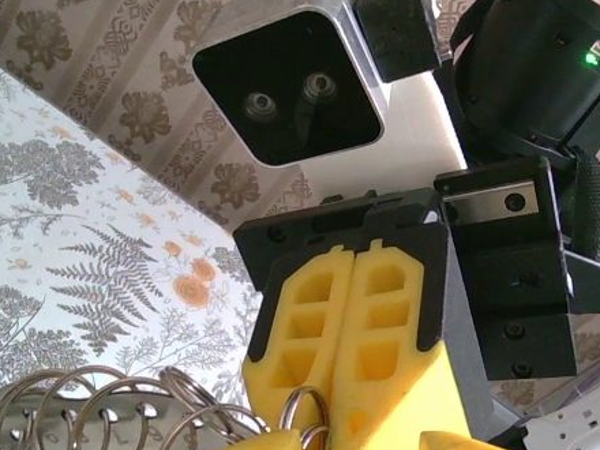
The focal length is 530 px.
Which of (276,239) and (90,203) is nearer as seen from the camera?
(276,239)

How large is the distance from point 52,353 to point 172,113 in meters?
0.37

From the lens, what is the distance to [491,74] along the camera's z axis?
0.20m

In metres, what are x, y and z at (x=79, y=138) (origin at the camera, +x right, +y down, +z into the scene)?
(-0.243, -0.095, 0.620)

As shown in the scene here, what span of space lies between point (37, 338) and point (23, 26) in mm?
434

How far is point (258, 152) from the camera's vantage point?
16.0 cm

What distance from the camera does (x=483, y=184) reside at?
156mm

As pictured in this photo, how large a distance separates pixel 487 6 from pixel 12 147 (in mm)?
484

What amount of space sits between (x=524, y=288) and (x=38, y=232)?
1.463 feet

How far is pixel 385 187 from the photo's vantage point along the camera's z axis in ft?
0.58

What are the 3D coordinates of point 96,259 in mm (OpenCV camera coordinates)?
(-186, 33, 506)

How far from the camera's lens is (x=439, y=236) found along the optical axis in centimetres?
13.2

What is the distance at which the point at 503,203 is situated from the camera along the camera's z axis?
6.06 inches

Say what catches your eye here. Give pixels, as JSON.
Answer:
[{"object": "pinched ring", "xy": [306, 426]}]

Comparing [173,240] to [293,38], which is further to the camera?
[173,240]

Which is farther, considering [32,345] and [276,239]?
[32,345]

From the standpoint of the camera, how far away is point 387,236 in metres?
0.14

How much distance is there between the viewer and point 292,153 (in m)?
0.16
